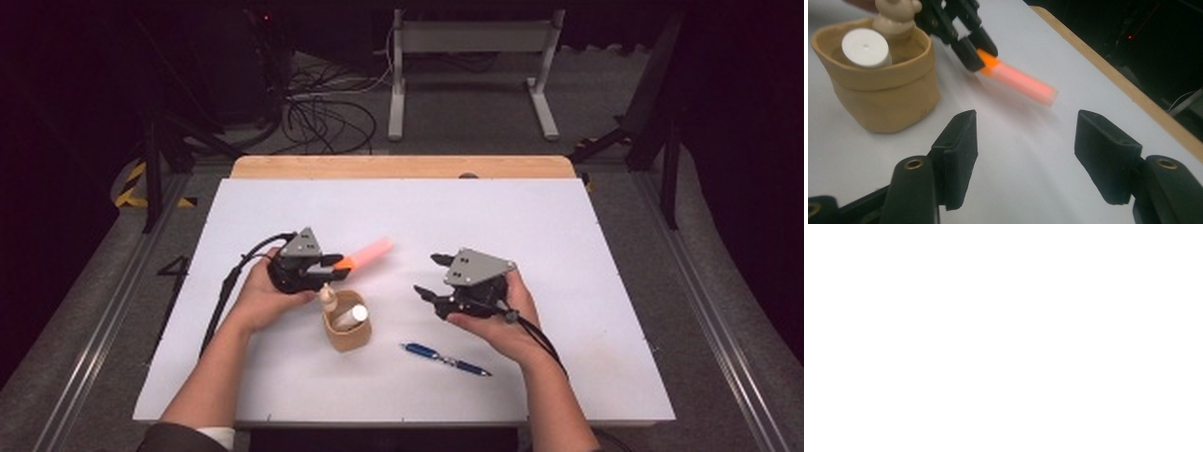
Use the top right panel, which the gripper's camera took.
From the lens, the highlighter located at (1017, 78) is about 22.8 centimeters away.
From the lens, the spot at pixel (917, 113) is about 18.9 centimeters away.
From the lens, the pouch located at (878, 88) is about 14.5 centimeters away.
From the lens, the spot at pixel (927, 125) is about 20.6 centimeters away.
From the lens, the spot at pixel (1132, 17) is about 167.4 centimeters away.
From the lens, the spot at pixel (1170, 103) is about 145.3 centimeters away.
